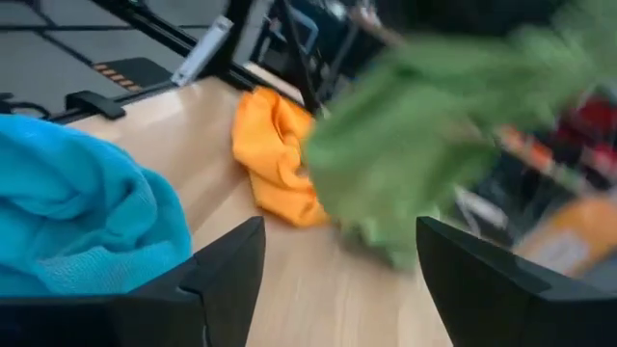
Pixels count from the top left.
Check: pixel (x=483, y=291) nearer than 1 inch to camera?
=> no
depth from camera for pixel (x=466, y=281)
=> 2.9 inches
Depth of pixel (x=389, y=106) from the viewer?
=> 4.9 inches
